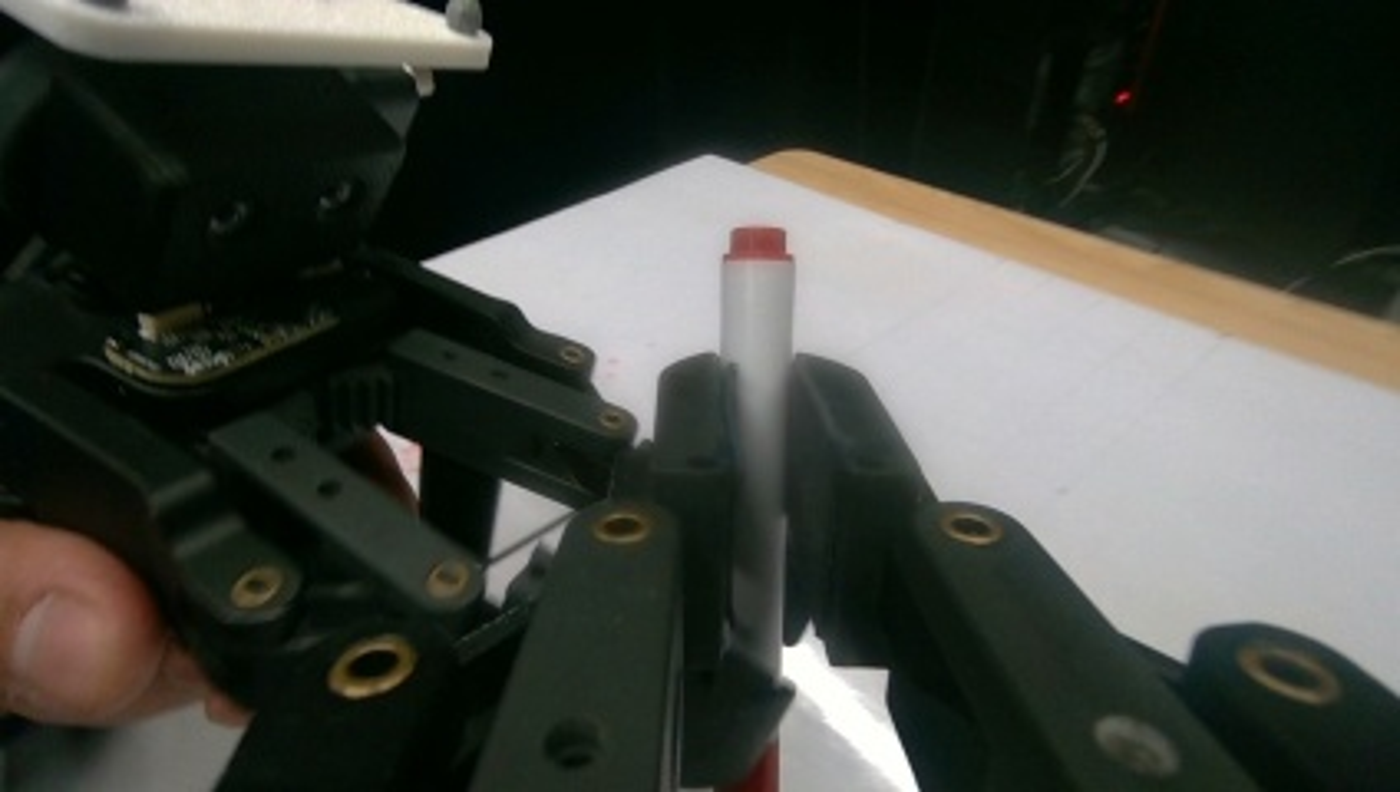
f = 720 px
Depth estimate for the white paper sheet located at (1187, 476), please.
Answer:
282 millimetres.
